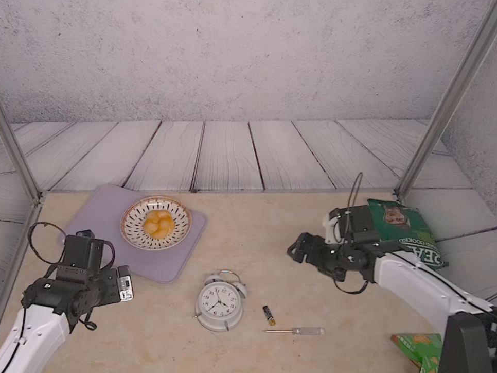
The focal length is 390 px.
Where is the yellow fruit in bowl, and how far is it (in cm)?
(160, 224), 110.6 cm
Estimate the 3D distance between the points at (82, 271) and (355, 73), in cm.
81.5
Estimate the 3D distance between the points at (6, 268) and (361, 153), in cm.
109.0
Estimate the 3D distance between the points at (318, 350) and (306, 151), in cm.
56.5
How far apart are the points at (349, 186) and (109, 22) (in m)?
0.861
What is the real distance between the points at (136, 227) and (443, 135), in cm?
89.5
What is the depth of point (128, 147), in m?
1.141
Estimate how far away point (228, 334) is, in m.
0.924
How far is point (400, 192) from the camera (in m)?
1.255
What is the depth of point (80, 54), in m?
0.940
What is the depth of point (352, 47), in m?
0.926
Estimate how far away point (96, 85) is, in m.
1.000
